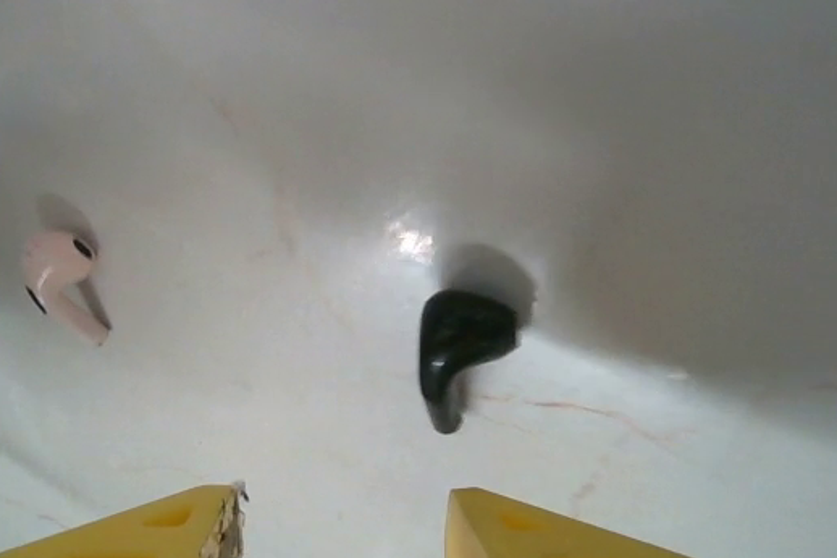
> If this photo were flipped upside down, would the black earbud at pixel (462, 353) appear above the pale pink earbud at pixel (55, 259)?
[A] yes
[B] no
A
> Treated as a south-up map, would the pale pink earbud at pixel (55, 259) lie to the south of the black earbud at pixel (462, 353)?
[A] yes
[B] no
A
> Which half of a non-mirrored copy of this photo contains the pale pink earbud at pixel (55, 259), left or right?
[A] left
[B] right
A
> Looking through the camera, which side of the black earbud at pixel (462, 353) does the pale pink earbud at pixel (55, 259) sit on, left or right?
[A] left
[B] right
A
